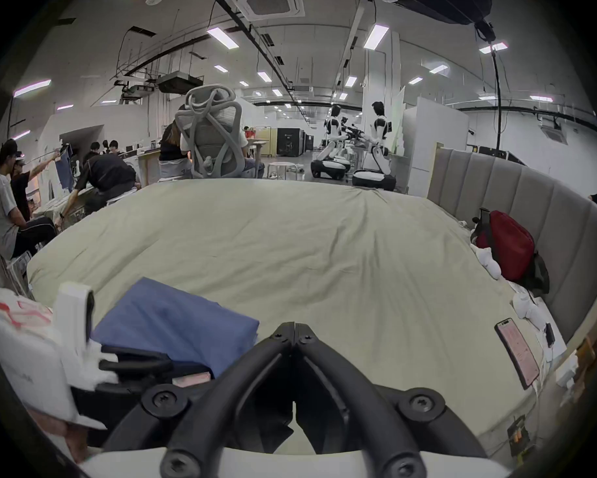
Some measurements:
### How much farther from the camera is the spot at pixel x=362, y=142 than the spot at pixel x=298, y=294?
Approx. 8.0 ft

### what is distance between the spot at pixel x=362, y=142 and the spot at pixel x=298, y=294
Approx. 10.5 ft

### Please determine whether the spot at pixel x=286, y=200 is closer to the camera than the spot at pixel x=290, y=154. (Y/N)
Y

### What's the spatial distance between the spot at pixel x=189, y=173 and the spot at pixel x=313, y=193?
Approx. 4.6 ft

